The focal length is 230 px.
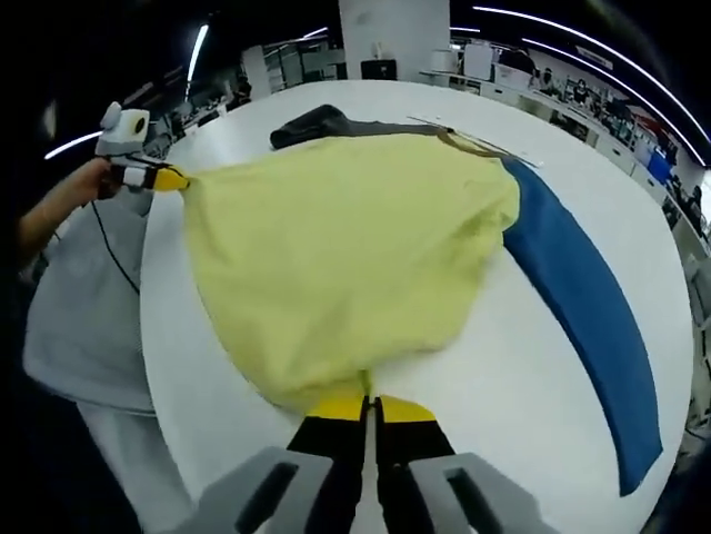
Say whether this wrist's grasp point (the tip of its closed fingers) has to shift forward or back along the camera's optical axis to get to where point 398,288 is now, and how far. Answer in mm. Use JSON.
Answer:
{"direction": "forward", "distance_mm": 24}

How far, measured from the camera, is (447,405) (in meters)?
0.12

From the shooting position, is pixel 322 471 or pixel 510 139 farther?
pixel 510 139

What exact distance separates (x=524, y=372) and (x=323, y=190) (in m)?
0.24

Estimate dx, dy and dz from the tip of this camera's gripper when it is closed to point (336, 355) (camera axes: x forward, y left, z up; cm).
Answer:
(0.2, 2.9, 1.6)

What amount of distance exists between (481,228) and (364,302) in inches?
4.84

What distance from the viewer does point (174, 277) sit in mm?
202

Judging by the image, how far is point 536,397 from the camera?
111 mm

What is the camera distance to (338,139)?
1.027 ft

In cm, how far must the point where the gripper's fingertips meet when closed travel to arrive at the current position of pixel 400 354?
1.9

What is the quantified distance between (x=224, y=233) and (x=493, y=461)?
0.968 feet

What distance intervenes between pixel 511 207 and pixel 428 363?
0.18 m

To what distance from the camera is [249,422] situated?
121 millimetres

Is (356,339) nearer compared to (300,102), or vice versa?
(356,339)

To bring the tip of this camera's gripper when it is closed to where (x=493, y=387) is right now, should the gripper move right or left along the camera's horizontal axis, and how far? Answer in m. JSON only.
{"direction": "right", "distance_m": 0.068}

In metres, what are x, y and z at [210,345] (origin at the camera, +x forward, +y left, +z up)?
(0.153, 0.125, -0.047)

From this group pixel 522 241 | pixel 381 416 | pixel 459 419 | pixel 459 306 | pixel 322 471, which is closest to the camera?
pixel 322 471

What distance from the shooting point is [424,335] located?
0.447ft

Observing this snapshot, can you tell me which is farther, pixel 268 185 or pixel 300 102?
pixel 300 102

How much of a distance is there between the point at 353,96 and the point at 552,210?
719 mm

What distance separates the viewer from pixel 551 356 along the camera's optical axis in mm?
123

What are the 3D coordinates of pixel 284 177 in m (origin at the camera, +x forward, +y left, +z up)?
(0.256, 0.101, 0.135)

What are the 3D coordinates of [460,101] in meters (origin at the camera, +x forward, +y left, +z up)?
(0.503, -0.284, 0.560)

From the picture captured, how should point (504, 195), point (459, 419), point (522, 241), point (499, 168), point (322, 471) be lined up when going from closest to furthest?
point (322, 471), point (459, 419), point (522, 241), point (504, 195), point (499, 168)

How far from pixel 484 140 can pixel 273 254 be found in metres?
0.39

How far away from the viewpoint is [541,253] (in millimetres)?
165

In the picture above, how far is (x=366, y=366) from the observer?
12.9 centimetres
